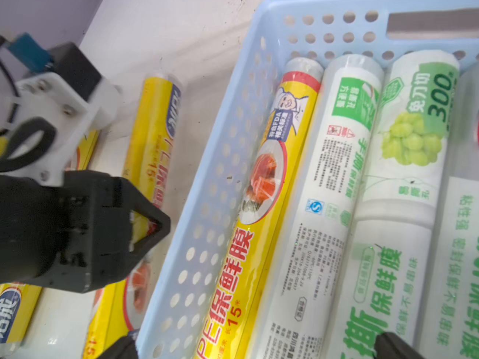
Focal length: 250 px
how far up or down should you move the gripper, in its own frame, to line up on the packed rolls near (x=346, y=219) (mm)?
Up: 5 mm

How far is it, along the gripper's heading, from the fingertips to the packed rolls near (x=346, y=219)?
[A] 86 mm
[B] 46 mm
A

In which lateral direction, left or right, does the packed rolls near (x=346, y=219) sit relative to the gripper?
[A] left
[B] right
B

